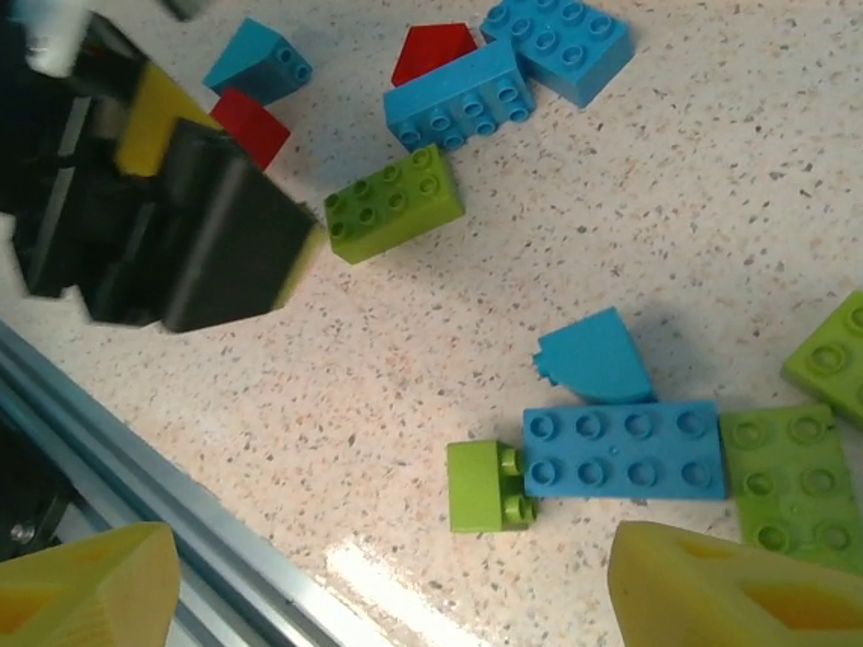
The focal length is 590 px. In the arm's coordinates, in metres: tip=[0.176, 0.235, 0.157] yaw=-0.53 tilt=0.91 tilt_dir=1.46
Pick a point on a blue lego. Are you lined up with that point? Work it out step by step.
Blue lego: pixel (573, 47)
Where the gripper would land if lowered straight down: (583, 547)
Error right in the image ≈ 0.026 m
Error up in the image ≈ 0.197 m
Image right, in the arm's axes = (cos(yaw), sin(yaw)) = (cos(-0.53), sin(-0.53)) = (0.863, -0.506)
Image up, in the arm's axes = (-sin(yaw), cos(yaw)) = (0.506, 0.863)
Move = error right × image right + error up × image up = 0.026 × (0.863, -0.506) + 0.197 × (0.506, 0.863) = (0.122, 0.157) m
New position = tip + move = (0.176, 0.235) + (0.122, 0.157) = (0.298, 0.392) m
Length of the move = √(0.122² + 0.157²) = 0.199 m
Lined up (within 0.02 m)? 0.199 ≥ 0.02, so no
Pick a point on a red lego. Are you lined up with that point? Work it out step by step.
Red lego: pixel (433, 46)
Where the gripper would land if lowered straight down: (583, 547)
Error right in the image ≈ -0.037 m
Error up in the image ≈ 0.229 m
Image right, in the arm's axes = (cos(yaw), sin(yaw)) = (cos(-0.53), sin(-0.53)) = (0.863, -0.506)
Image up, in the arm's axes = (-sin(yaw), cos(yaw)) = (0.506, 0.863)
Move = error right × image right + error up × image up = -0.037 × (0.863, -0.506) + 0.229 × (0.506, 0.863) = (0.084, 0.216) m
New position = tip + move = (0.176, 0.235) + (0.084, 0.216) = (0.260, 0.451) m
Length of the move = √(0.084² + 0.216²) = 0.232 m
Lined up (within 0.02 m)? 0.232 ≥ 0.02, so no
